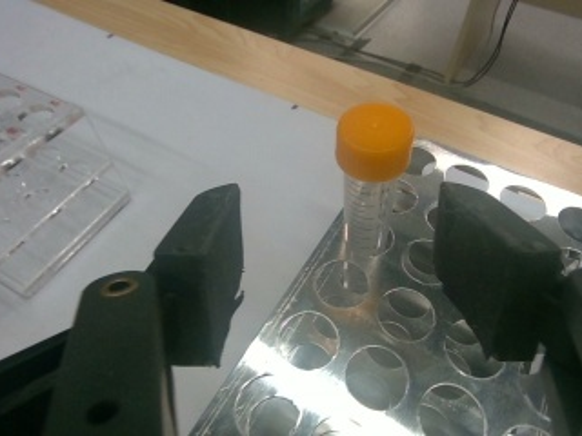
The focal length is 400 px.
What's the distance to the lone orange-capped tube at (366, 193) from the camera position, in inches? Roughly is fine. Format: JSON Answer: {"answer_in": 5}
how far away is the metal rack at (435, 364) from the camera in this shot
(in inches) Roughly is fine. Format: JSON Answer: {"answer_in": 5}
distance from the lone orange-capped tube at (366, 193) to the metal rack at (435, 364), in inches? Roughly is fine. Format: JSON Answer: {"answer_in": 2}
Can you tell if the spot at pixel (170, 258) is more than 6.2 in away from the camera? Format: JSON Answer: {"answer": false}
